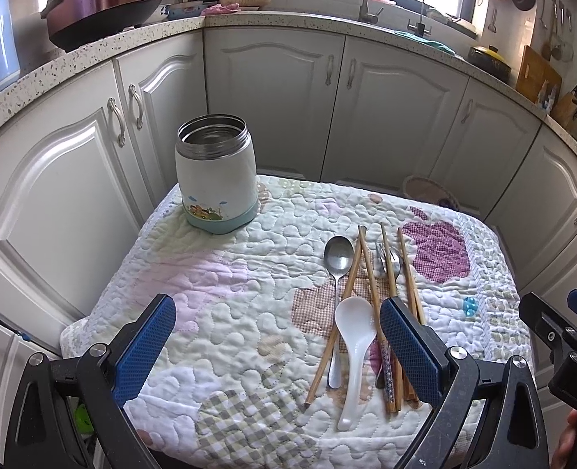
Query: Work out how far the white ceramic spoon at [355, 339] is from the camera's viewpoint. Answer in millimetres.
Result: ~243 mm.
Query: Work out how far the metal spoon at [338, 256] is from the camera's viewpoint. Answer in millimetres.
Result: ~308 mm.
Query: Work out how far the open steel-rimmed jar at [217, 174] is from the camera's viewpoint. Answer in millimetres.
Result: ~260 mm.
Query: Work out how far point [449, 119] is from the camera's viewpoint. Answer in millimetres.
Result: ~726 mm.
Query: Work out how far point [206, 358] is from the camera's viewpoint. Answer in millimetres.
Result: ~221 mm.
